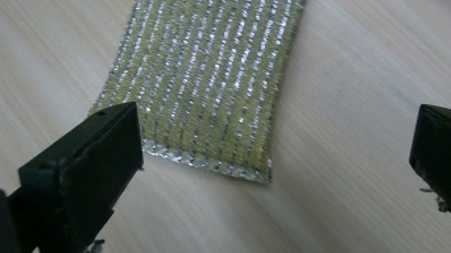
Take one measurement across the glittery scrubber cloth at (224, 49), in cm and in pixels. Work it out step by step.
Real size ≈ 9.0 cm
Endpoints: (128, 26), (284, 64)
Size in pixels = √((284 - 128)² + (64 - 26)²) = 161 px
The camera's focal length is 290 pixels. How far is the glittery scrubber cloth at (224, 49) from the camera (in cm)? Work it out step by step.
Depth = focal length · real size / size in pixels = 290 · 9.0 / 161 = 16.2 cm
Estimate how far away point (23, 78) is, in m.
0.161
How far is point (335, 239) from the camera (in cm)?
13.1
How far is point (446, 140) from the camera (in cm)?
7.5
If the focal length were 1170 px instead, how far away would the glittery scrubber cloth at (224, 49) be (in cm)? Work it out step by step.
Depth = focal length · real size / size in pixels = 1170 · 9.0 / 161 = 65.4 cm
